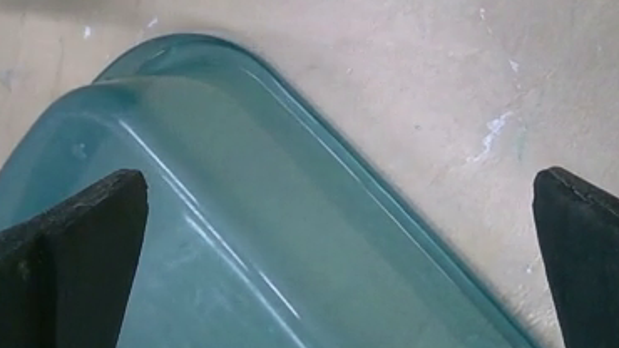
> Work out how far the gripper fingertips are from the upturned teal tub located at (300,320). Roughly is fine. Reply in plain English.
5 inches in a straight line.
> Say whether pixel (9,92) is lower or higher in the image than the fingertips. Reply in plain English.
Pixel (9,92) is higher in the image.
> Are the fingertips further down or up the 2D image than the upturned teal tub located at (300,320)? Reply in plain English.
In the 2D image, the fingertips appear further up.
